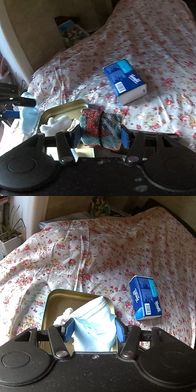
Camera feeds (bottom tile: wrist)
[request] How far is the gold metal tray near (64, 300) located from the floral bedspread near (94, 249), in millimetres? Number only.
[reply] 209
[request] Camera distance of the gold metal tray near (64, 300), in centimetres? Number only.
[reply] 33.1
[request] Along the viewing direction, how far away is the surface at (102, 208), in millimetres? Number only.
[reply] 665
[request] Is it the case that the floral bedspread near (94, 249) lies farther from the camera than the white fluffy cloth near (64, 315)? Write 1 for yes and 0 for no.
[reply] 1
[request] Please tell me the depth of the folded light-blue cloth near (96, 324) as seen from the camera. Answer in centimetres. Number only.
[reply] 13.8
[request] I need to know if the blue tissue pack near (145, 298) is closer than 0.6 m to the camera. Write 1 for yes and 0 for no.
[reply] 1
